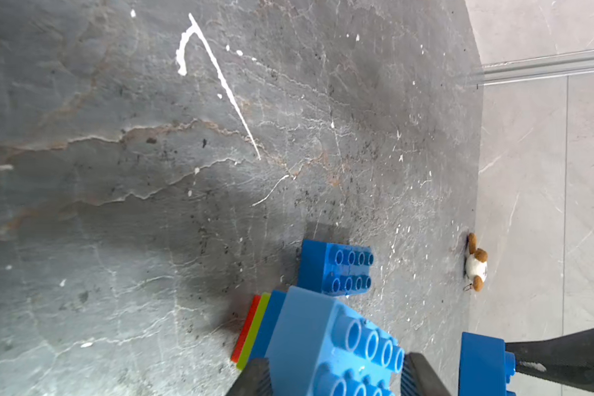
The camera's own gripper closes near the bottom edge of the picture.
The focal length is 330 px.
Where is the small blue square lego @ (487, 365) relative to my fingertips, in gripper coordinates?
76 mm to the right; 61 mm down; 50 mm forward
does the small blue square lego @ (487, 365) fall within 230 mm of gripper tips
yes
